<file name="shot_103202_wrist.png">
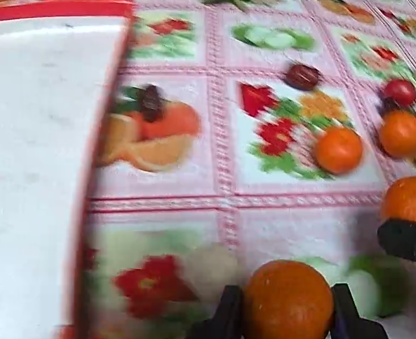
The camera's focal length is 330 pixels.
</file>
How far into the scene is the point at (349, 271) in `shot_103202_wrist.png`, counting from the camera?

~16.6 cm.

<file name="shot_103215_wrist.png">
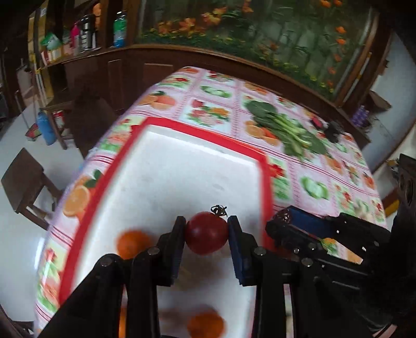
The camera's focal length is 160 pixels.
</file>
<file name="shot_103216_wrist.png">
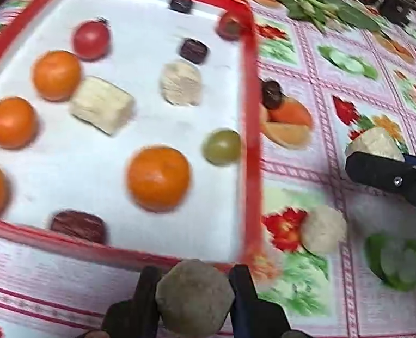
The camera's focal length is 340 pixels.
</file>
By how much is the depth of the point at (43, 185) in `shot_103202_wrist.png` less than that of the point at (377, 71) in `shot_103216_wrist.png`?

19.3 cm.

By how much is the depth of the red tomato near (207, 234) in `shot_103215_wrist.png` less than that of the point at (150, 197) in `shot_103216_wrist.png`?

7.0 cm.

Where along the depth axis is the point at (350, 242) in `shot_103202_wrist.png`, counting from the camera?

~17.7 cm.

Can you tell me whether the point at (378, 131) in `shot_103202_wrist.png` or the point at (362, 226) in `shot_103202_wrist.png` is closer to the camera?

The point at (362, 226) in `shot_103202_wrist.png`.

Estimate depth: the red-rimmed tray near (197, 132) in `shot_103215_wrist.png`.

~23.5 cm.

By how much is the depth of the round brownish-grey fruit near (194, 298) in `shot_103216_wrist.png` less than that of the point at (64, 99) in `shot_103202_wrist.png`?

13.1 cm.

